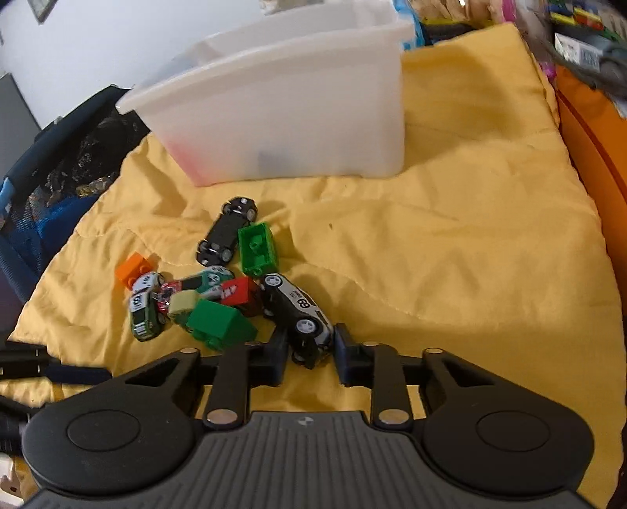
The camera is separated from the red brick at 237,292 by 17.7 centimeters.
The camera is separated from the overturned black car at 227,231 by 21.8 centimeters.
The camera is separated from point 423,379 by 8.0 centimeters.
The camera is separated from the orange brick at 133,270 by 22.5 centimeters.
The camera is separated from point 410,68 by 30.1 centimeters.
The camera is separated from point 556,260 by 14.1 centimeters.
